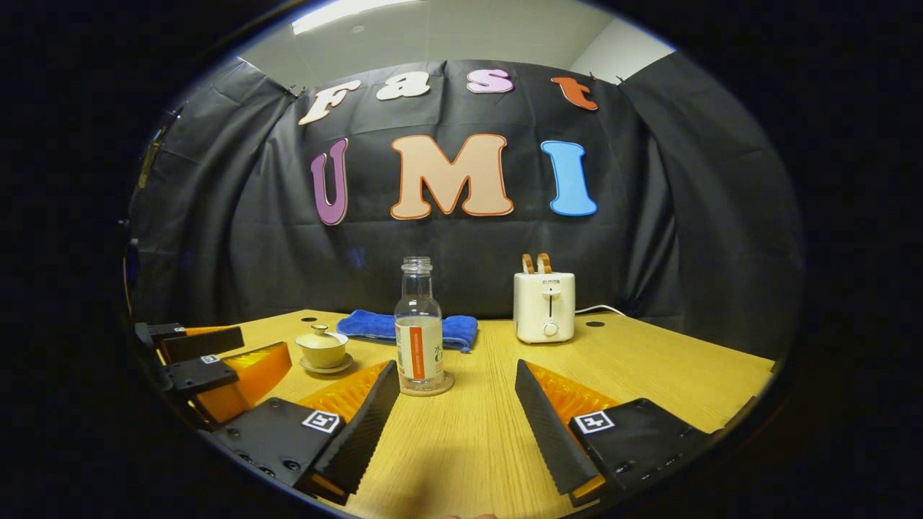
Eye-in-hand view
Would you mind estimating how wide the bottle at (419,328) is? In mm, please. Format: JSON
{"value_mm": 61}

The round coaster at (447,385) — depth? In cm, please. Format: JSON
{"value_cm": 30.3}

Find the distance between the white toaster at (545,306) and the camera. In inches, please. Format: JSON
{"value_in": 18.8}

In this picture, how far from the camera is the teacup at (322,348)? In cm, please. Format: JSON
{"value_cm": 28.8}

